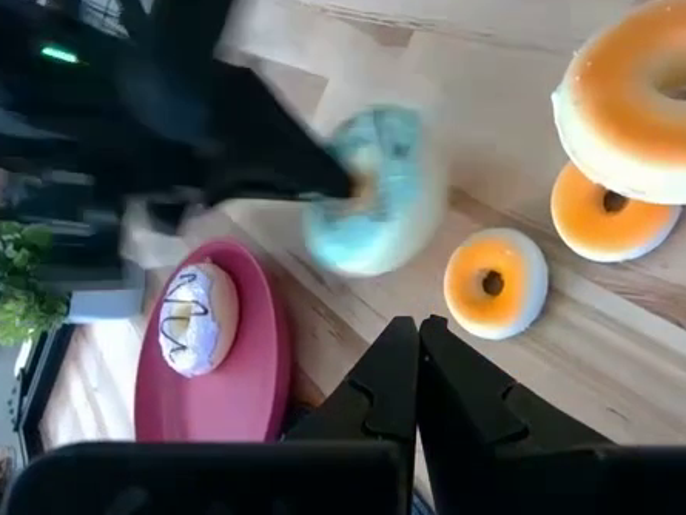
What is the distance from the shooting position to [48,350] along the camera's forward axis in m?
0.670

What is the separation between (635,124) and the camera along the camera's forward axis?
0.507 feet

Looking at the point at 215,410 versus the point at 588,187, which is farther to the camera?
the point at 215,410

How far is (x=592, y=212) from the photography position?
191 millimetres

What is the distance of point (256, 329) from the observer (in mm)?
359

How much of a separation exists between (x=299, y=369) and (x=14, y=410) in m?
0.588

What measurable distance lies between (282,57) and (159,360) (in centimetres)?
27.1

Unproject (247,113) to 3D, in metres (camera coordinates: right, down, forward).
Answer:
(-0.040, -0.061, 0.214)

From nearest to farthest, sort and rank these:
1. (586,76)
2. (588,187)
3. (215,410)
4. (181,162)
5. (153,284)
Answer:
1. (586,76)
2. (588,187)
3. (181,162)
4. (215,410)
5. (153,284)

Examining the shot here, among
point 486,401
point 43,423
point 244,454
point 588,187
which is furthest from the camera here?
point 43,423

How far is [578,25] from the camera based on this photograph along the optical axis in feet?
0.743

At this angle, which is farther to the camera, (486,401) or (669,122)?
(669,122)

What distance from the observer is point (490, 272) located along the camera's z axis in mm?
226

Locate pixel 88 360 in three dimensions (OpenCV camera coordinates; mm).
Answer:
(-299, 121, 608)

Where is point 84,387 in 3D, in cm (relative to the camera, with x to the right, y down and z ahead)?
(-30.0, 15.2, 59.8)

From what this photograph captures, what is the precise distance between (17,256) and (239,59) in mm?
264

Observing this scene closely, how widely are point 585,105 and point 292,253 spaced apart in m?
0.230

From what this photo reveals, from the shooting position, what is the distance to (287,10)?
1.400 feet

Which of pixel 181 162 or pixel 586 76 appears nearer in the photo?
pixel 586 76

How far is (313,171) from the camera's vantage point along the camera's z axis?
0.227 m

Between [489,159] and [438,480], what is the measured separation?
7.79 inches

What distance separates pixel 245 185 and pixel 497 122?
0.425 feet

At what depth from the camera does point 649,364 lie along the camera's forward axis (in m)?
0.180
